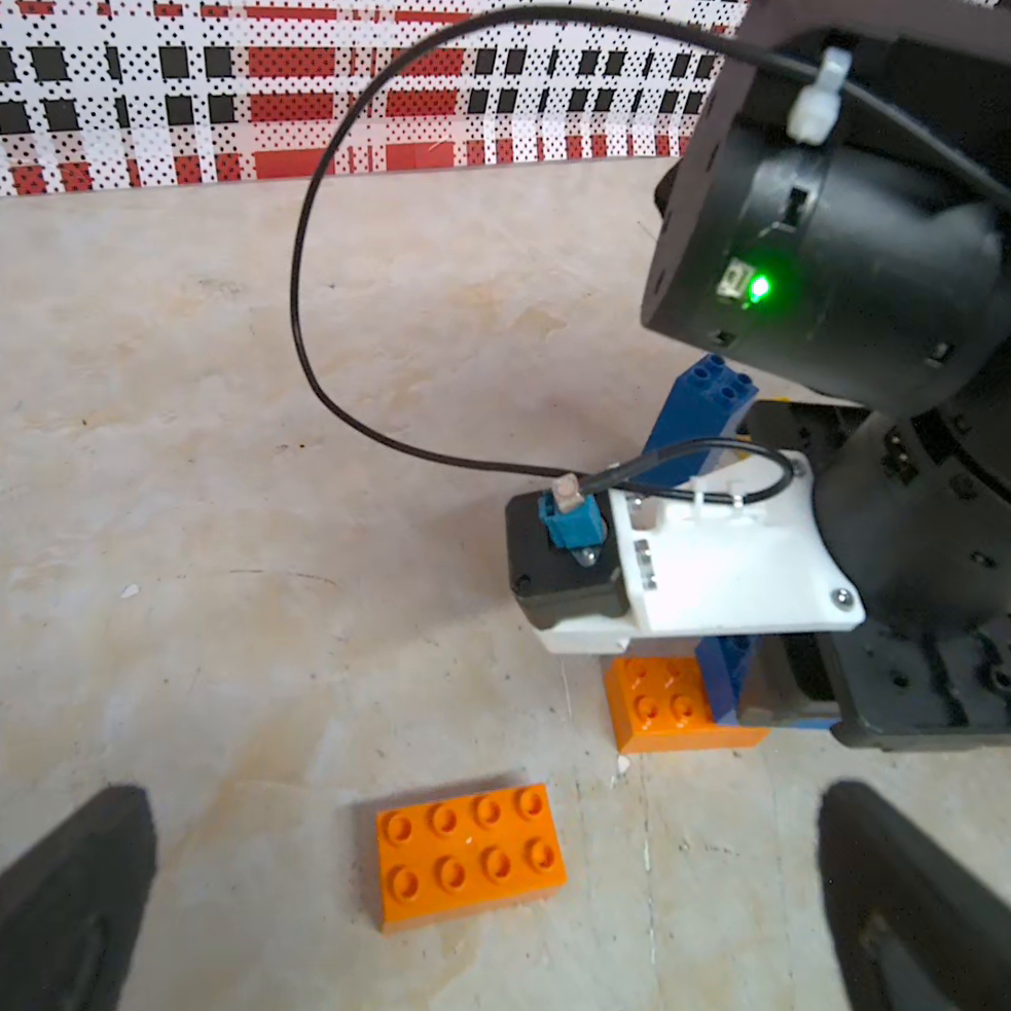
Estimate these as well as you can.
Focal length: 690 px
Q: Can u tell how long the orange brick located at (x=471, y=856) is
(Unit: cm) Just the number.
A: 6.3
